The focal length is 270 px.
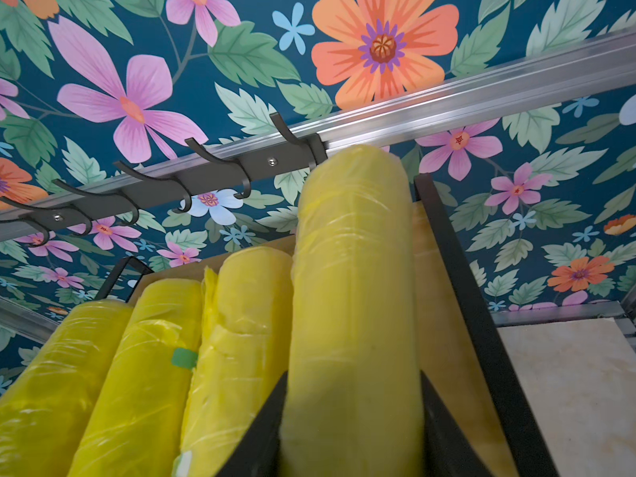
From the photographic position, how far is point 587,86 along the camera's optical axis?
7.35 inches

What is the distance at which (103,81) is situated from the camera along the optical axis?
267mm

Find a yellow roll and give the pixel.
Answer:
(353, 289)

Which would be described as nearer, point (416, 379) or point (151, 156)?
point (416, 379)

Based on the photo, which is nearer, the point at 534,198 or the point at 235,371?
the point at 235,371

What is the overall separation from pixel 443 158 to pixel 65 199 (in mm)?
441

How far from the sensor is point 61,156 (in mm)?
338

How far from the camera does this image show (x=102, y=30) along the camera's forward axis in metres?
0.235

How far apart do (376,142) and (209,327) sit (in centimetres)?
19.4

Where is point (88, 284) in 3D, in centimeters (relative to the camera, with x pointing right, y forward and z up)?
(-43.1, 56.0, -8.0)

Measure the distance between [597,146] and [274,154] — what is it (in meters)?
0.332

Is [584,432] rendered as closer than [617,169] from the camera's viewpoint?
No

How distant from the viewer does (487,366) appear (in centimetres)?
11.1

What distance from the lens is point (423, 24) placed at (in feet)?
0.658

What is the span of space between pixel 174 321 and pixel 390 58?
0.808 ft

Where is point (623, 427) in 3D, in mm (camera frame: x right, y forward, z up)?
(403, 315, -234)

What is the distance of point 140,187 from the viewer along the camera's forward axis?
0.309 meters

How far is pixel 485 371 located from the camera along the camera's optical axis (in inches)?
4.34
